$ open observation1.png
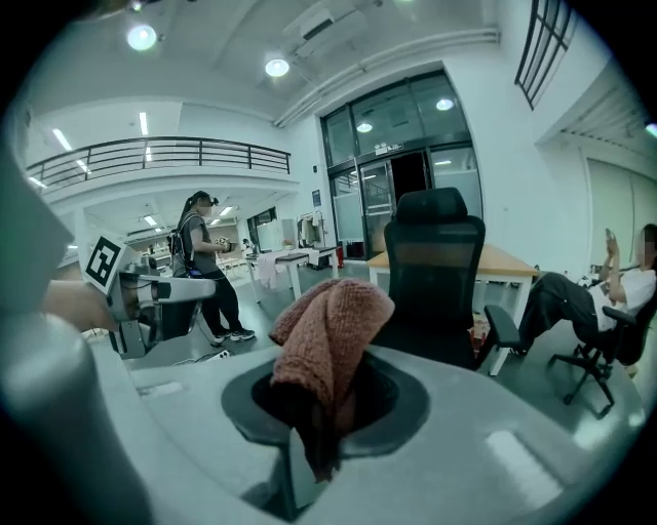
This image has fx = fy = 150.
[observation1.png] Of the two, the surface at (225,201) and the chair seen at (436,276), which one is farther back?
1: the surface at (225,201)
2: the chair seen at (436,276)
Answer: 1
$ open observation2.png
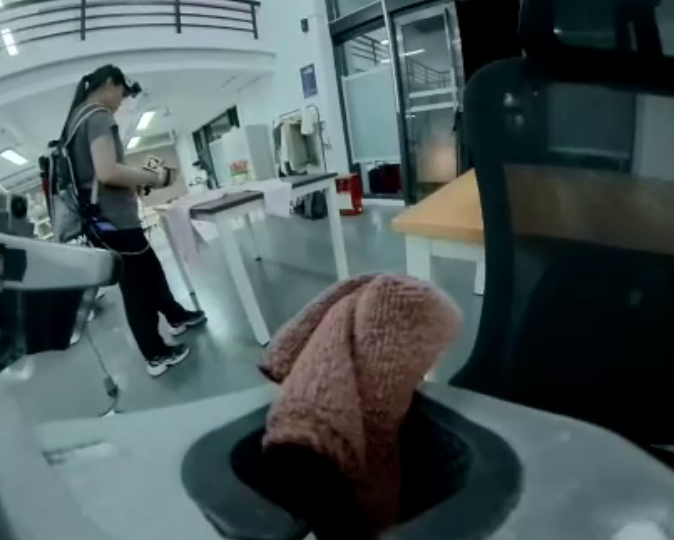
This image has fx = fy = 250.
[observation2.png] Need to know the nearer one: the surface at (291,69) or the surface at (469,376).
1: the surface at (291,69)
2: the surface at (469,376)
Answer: 2
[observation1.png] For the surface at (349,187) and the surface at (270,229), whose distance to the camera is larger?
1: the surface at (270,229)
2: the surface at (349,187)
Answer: 1
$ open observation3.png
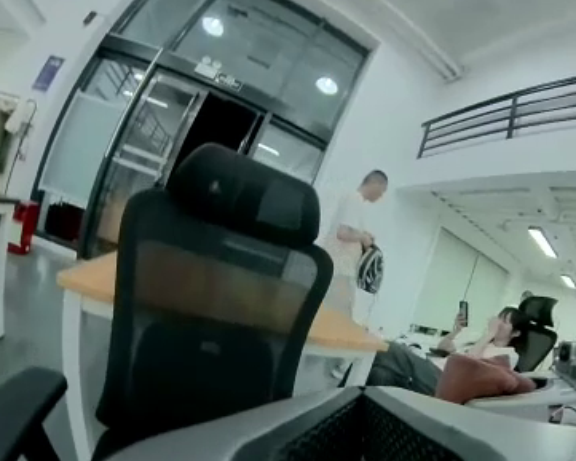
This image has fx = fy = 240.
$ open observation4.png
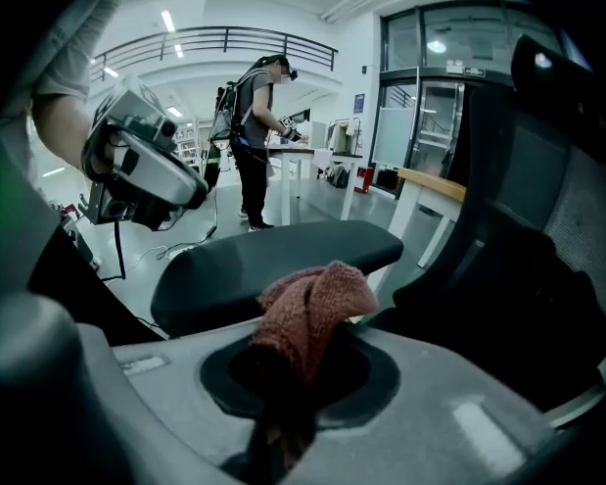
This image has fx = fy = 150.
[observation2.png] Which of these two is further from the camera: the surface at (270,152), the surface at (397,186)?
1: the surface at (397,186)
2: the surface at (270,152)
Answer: 2
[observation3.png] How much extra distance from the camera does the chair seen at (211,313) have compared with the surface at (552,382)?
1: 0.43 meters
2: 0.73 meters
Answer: 1
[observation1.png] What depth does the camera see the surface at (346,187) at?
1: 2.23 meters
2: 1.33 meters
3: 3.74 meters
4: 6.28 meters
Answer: 3
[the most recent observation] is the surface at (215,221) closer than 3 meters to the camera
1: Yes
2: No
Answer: 1
